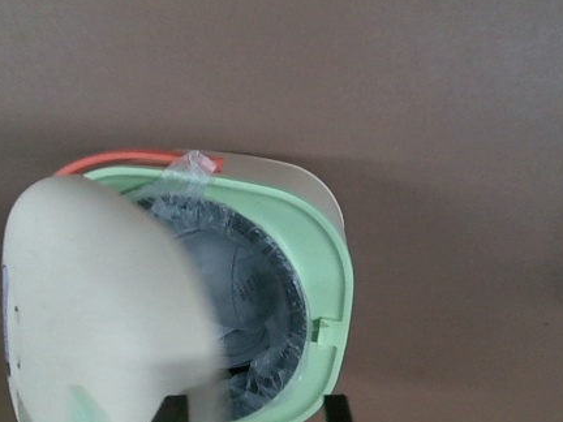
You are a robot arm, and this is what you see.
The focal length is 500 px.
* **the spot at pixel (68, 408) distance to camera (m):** 0.187
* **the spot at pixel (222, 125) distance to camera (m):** 0.428
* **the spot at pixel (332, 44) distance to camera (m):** 0.404
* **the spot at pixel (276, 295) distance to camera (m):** 0.266
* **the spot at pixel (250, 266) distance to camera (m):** 0.266
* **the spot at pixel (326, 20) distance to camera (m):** 0.400
